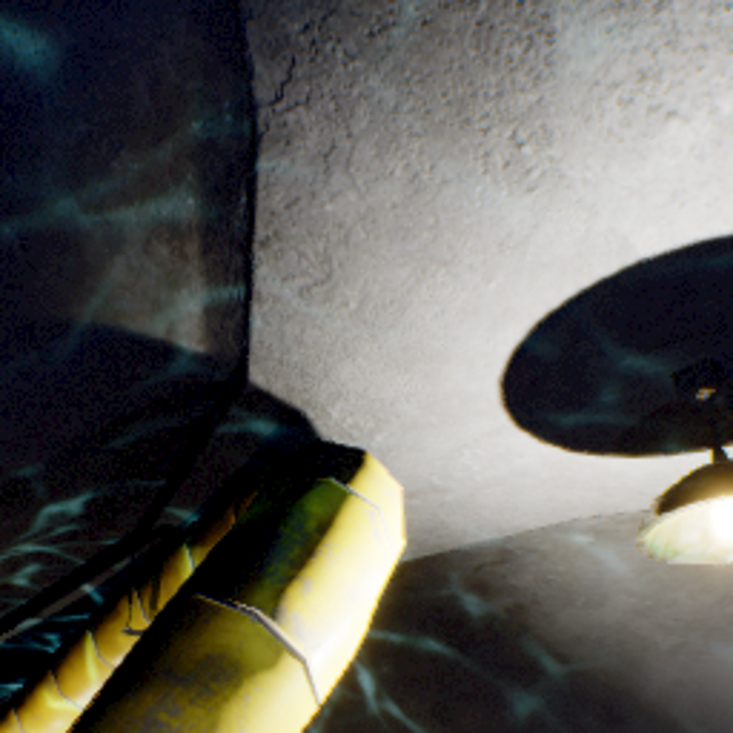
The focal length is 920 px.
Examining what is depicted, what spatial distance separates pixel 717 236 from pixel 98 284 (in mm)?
1511

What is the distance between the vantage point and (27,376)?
254 centimetres

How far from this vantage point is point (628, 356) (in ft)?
9.35

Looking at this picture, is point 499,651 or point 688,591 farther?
point 499,651

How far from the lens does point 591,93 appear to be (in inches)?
81.6

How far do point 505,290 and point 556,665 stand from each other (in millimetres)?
2578

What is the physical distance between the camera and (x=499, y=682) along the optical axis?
15.1 feet

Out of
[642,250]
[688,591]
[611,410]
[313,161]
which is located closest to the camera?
[313,161]

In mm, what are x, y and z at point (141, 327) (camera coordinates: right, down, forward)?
(-648, -103, 2630)

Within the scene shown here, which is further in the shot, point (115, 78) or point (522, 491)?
point (522, 491)

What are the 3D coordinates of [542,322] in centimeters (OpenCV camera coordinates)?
(46, -9, 269)

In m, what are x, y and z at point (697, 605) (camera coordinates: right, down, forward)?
(1.42, 1.08, 4.19)

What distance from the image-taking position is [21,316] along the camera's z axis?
7.69ft

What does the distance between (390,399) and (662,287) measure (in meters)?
0.81

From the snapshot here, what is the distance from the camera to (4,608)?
4.69 m

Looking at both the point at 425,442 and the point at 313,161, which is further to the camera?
the point at 425,442

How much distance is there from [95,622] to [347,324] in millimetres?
2305

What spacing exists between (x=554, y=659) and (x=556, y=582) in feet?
1.63

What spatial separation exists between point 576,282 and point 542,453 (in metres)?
0.91

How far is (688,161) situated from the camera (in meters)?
2.25

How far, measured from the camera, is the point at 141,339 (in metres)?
2.67

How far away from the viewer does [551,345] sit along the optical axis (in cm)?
278

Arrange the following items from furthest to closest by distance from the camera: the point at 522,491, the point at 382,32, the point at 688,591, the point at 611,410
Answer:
the point at 688,591 → the point at 522,491 → the point at 611,410 → the point at 382,32
